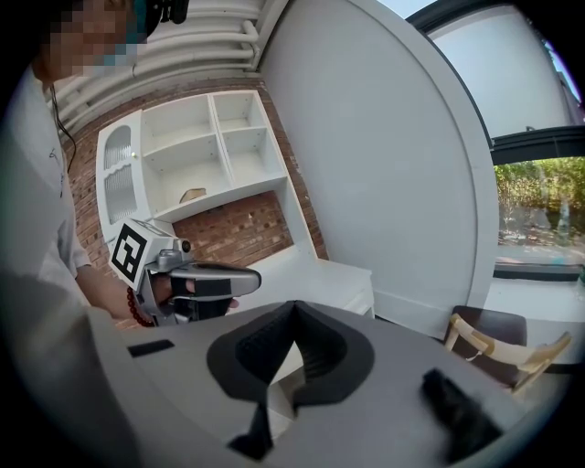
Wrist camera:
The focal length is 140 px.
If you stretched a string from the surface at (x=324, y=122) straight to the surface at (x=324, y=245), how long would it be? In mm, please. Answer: 973mm
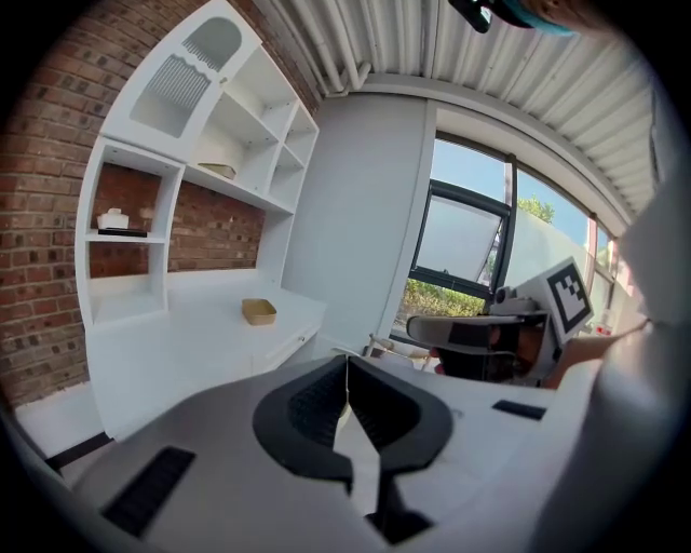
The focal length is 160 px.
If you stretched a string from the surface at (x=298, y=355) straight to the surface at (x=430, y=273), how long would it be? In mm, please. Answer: 1258mm
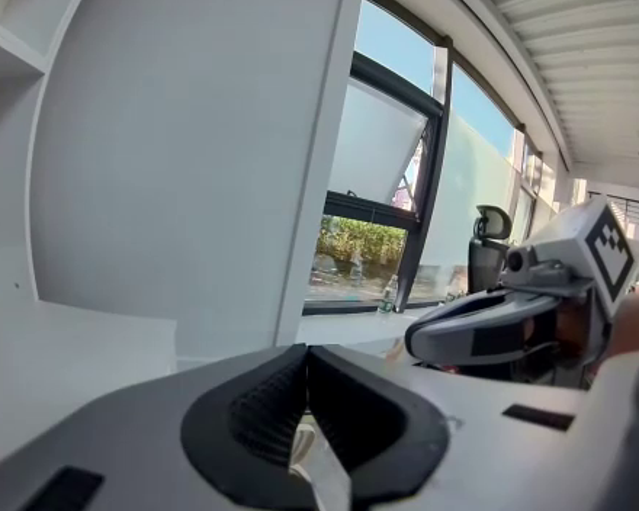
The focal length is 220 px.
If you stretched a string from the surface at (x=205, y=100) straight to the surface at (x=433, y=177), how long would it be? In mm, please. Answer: 1411mm
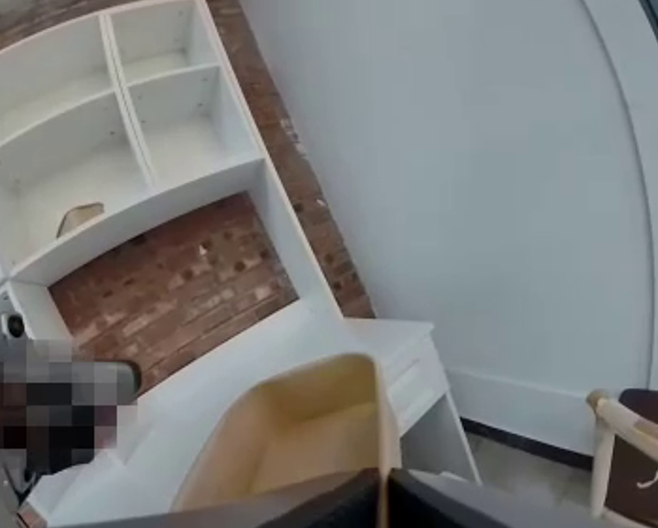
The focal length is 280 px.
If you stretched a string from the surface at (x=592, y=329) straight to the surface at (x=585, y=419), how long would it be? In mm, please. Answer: 318mm
